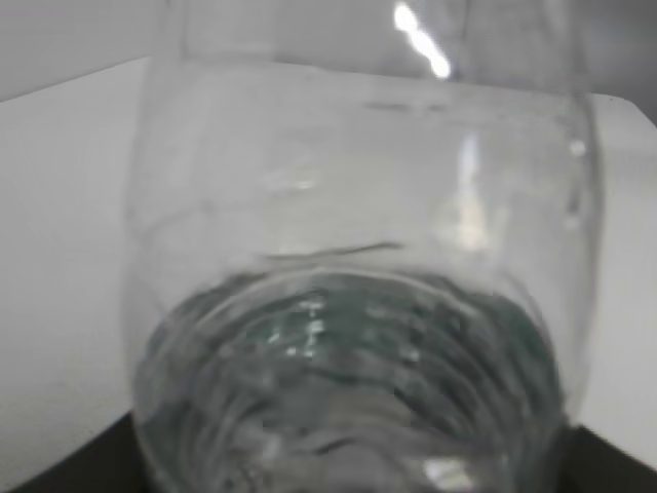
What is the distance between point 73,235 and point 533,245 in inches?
10.53

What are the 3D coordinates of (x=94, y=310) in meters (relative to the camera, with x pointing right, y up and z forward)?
(-0.102, -0.035, 0.222)

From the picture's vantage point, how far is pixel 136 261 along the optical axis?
10.84 inches

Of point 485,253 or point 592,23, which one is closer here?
point 485,253

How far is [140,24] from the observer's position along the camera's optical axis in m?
0.62

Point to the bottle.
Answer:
(360, 308)

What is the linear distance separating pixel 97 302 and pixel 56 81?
1.323 ft

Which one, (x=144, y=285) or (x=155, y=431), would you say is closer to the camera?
(x=155, y=431)

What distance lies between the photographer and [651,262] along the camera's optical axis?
0.949 ft

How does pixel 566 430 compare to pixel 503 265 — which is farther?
pixel 503 265

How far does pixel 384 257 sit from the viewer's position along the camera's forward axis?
295mm

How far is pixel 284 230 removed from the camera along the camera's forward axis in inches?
12.27

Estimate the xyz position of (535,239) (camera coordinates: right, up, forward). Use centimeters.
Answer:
(13.1, -0.6, 32.2)

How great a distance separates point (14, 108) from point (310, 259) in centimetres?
33.3

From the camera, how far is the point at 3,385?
0.18 meters

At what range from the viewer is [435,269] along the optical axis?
28.6 centimetres

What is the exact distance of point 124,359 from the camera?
20.2 centimetres

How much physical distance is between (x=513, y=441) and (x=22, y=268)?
0.785 feet
